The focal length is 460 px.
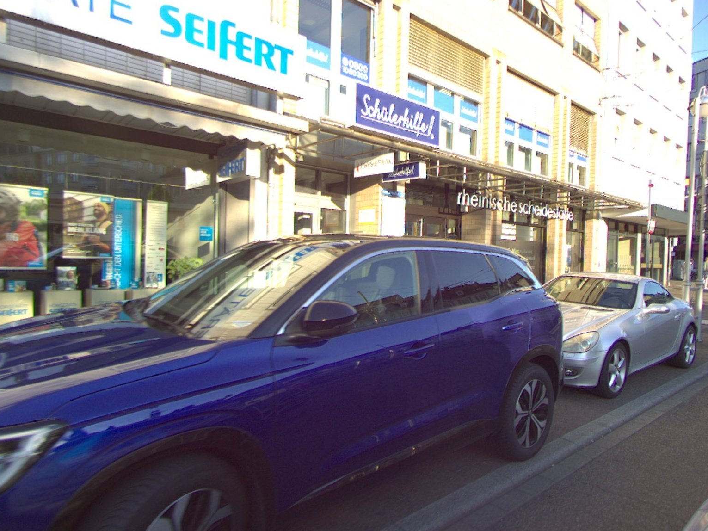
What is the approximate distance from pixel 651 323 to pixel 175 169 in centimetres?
843

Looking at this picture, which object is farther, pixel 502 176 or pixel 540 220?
pixel 540 220

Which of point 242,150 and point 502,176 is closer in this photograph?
point 242,150

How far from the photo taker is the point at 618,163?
55.2 feet

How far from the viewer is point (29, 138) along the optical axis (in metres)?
6.73

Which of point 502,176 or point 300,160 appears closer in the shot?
point 300,160

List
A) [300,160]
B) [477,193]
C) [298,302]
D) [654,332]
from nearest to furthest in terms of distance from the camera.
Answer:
[298,302], [654,332], [300,160], [477,193]

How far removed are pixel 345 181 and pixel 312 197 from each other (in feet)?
3.07

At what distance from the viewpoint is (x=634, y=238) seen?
18684mm

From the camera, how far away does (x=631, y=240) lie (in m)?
18.8

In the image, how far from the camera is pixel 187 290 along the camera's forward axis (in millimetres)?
3118

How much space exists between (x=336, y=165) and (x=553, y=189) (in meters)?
6.24

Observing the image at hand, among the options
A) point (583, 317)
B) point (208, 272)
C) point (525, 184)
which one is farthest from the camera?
point (525, 184)

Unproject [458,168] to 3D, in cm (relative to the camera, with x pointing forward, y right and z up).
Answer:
(1110, 255, 227)

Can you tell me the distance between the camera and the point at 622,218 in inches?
679

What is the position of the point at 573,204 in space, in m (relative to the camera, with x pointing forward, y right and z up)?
(15.33, 7.39, 1.99)

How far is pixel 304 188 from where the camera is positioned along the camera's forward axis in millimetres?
11263

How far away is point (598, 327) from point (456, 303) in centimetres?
219

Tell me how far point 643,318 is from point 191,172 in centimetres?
770

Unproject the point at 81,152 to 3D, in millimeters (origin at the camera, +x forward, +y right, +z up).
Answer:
(7559, -4459, 1780)

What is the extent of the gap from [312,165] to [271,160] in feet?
6.20

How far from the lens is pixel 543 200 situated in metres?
14.4

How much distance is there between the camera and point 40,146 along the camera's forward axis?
724cm
